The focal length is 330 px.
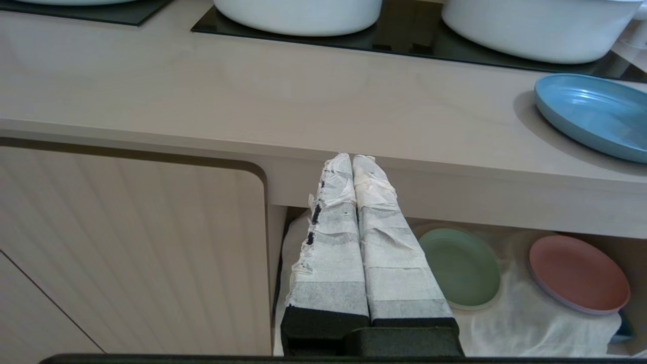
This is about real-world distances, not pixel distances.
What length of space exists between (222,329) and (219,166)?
17.44 inches

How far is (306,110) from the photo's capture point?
404mm

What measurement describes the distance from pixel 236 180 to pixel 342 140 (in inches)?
5.10

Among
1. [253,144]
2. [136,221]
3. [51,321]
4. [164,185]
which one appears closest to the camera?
[253,144]

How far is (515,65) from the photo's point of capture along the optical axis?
576mm

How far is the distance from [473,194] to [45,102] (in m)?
0.50

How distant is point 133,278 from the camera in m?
0.54

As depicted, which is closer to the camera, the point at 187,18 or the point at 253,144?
the point at 253,144

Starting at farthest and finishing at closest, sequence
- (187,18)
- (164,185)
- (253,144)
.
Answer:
(187,18) → (164,185) → (253,144)

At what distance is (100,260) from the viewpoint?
0.51 m

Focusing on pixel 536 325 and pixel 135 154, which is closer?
pixel 135 154

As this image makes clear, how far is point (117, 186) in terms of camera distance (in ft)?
1.29

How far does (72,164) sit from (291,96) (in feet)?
0.88

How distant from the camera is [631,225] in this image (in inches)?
16.92

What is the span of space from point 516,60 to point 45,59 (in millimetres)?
740

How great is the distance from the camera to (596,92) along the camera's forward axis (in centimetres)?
49.9

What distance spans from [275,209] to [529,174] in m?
0.32

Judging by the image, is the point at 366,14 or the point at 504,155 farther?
the point at 366,14

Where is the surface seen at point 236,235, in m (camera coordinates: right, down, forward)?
(-0.121, 0.069, 0.446)

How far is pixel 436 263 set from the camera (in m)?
0.77

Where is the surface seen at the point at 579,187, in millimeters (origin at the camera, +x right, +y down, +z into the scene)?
(291, 4, 378)

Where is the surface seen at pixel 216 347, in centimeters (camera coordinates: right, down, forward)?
(-24.4, 36.5, 73.3)

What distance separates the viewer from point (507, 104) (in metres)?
0.47
